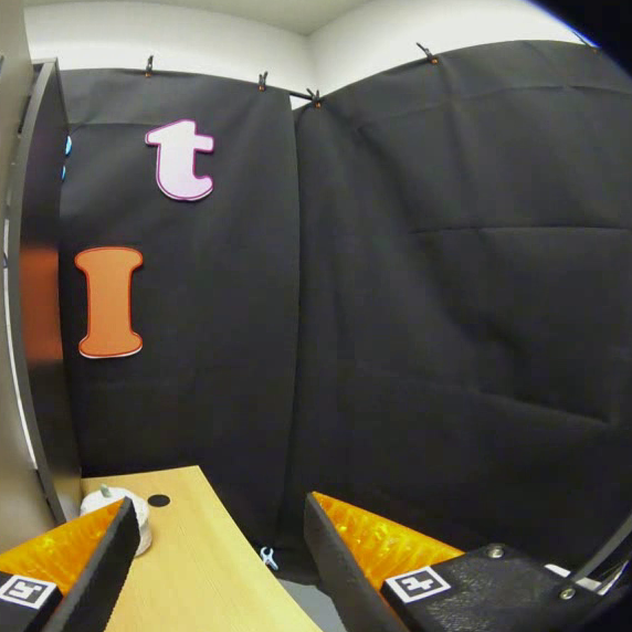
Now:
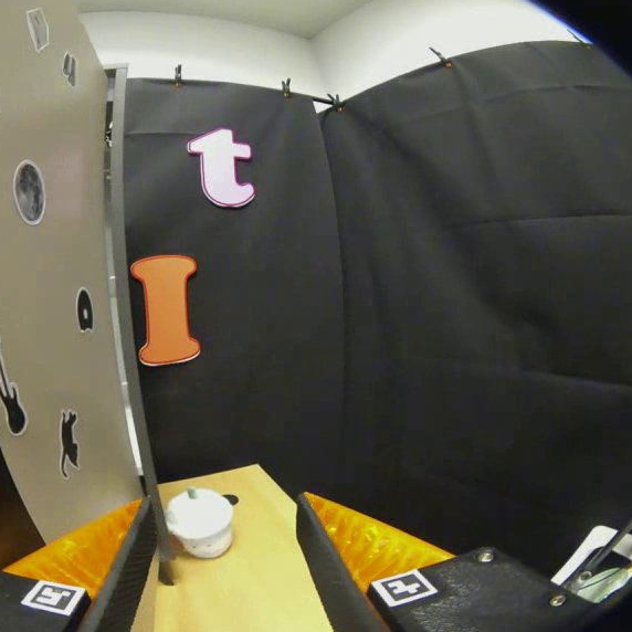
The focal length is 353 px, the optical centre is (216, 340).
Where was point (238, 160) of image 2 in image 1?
[198, 153]
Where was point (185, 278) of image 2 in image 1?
[130, 271]
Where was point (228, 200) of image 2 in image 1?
[182, 193]
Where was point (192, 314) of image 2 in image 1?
[136, 308]
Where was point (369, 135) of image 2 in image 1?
[344, 131]
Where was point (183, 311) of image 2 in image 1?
[127, 304]
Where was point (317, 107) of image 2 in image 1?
[294, 102]
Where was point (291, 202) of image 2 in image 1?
[251, 198]
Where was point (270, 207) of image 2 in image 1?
[228, 202]
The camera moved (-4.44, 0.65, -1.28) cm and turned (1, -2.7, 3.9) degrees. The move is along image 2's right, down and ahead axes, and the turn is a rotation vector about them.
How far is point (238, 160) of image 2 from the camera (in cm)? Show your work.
Match in image 1: (198, 153)
Lens distortion: too large to triangulate
Depth: about 36.5 cm
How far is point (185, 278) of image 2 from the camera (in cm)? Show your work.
Match in image 1: (130, 271)
Lens distortion: too large to triangulate
Depth: about 36.9 cm
